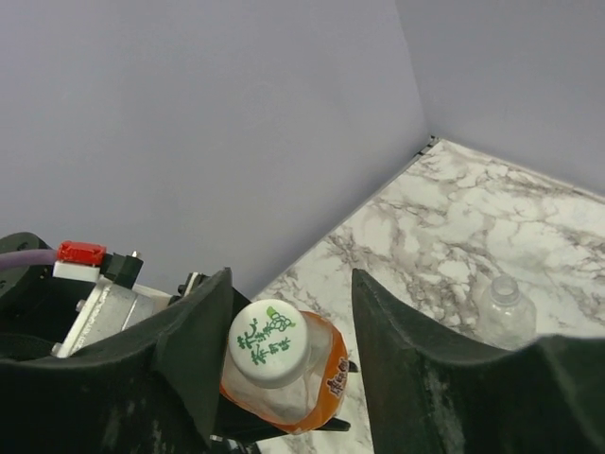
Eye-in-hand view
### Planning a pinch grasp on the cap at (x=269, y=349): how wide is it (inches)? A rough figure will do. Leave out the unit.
1

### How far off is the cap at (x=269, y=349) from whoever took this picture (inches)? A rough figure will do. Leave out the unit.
5

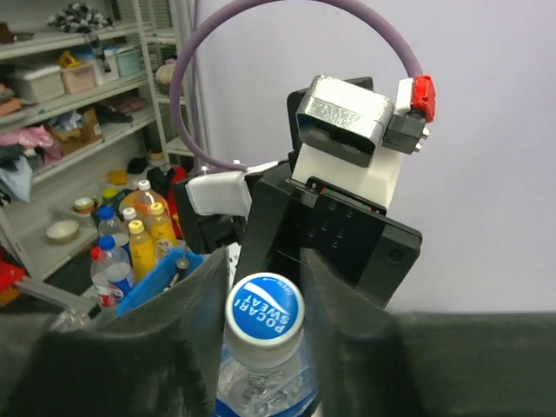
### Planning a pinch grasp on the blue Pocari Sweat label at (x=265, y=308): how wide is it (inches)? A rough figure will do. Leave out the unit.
1

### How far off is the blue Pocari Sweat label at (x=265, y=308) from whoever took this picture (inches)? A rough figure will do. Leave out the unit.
5

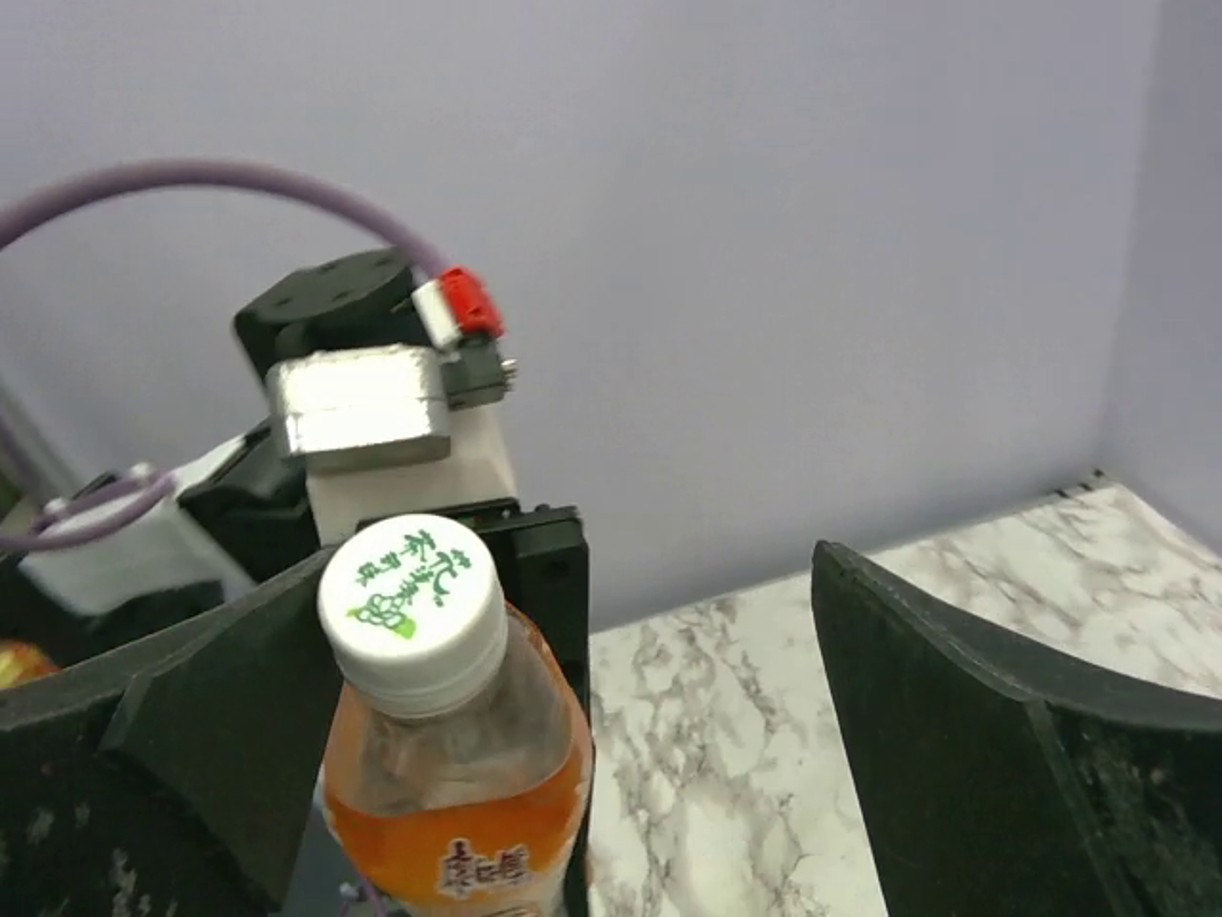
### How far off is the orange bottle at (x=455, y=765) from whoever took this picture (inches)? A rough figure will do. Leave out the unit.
6

